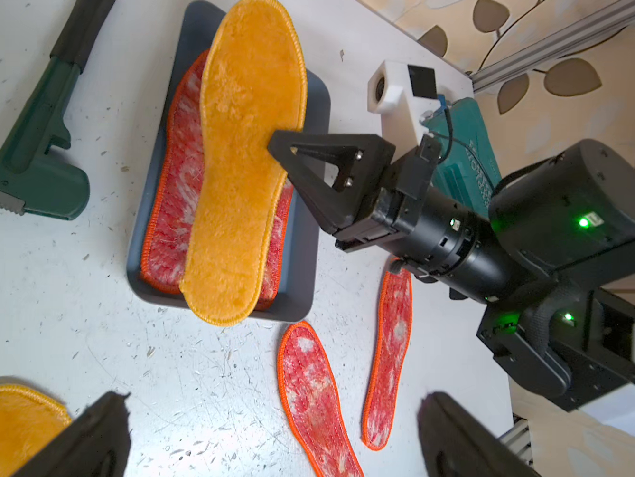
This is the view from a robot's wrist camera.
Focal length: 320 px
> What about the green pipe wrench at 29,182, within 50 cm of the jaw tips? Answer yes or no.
Yes
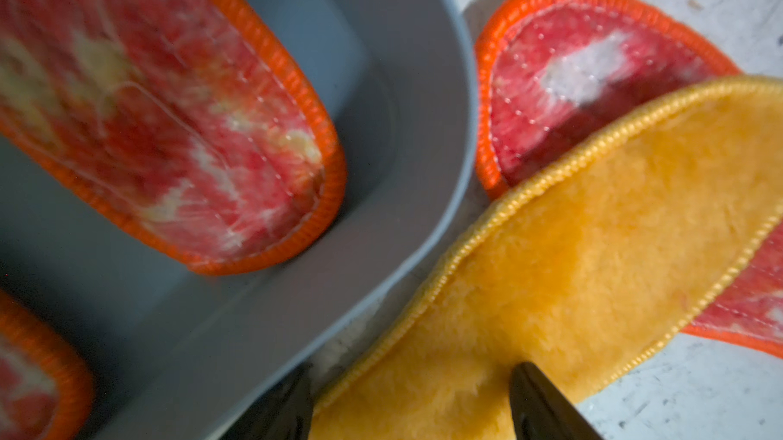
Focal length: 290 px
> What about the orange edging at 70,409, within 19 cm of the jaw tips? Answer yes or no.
Yes
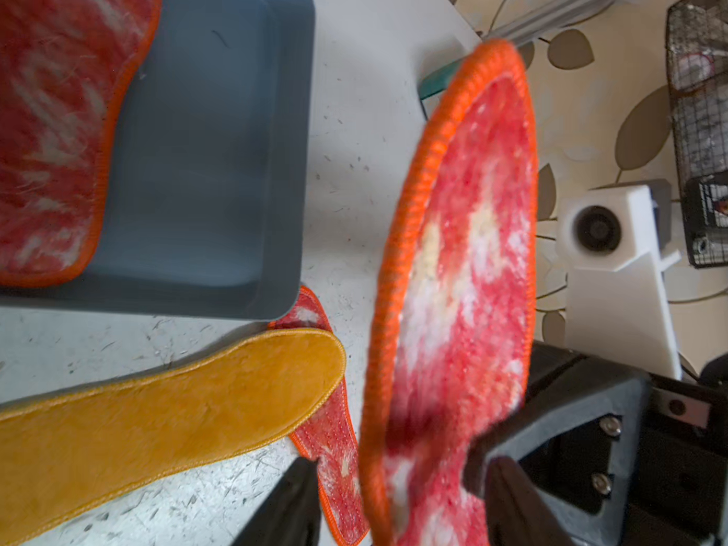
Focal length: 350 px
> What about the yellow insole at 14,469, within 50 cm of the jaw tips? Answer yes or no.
Yes
